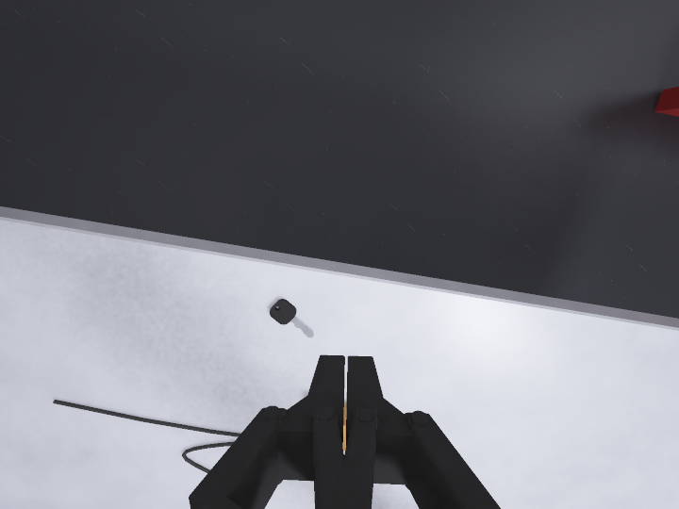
Prompt: If I'm looking through this camera, how far away is the key near (289, 316) (mm)? Number only.
Response: 273

Prompt: Distance between point (590, 230) and point (91, 264) please
(in mm) Number only.
Response: 1132

Prompt: Tell which is farther away: point (85, 321) or point (550, 286).
Response: point (550, 286)

